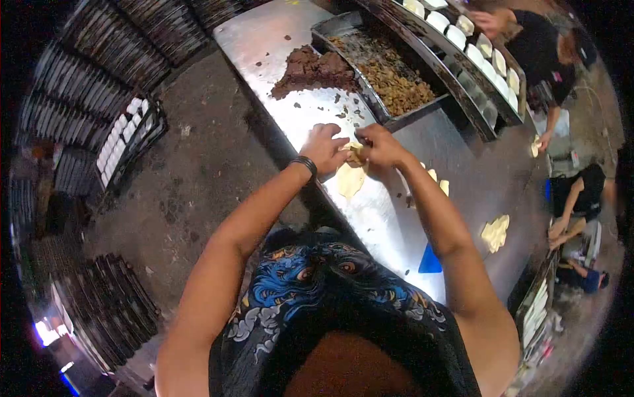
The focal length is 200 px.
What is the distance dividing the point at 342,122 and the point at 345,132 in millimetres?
28

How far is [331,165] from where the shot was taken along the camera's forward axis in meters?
0.431

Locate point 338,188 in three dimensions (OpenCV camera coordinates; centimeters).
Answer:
(4.1, -1.4, 48.3)

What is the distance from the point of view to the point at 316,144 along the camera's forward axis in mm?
420

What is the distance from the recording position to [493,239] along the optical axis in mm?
499

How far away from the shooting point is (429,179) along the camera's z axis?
1.140 feet

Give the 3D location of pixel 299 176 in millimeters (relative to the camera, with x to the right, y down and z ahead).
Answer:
(-38, -34, 365)

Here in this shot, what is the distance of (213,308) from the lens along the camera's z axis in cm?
18.2

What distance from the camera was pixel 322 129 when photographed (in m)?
0.441

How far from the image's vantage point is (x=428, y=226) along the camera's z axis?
335 mm

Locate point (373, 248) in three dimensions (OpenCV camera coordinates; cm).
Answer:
(13.3, 13.5, 49.0)

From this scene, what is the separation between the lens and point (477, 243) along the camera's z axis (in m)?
0.511

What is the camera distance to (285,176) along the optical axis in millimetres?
345
